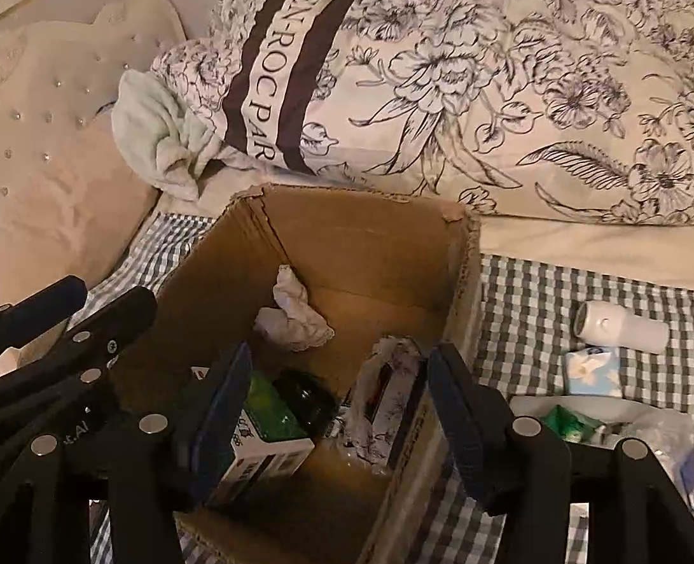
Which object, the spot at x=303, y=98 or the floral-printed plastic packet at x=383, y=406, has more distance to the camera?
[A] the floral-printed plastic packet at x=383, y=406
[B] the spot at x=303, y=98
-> B
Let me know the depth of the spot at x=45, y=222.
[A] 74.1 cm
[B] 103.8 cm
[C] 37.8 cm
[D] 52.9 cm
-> D
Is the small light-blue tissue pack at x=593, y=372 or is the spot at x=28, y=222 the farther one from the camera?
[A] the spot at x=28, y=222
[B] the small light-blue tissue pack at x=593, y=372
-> A
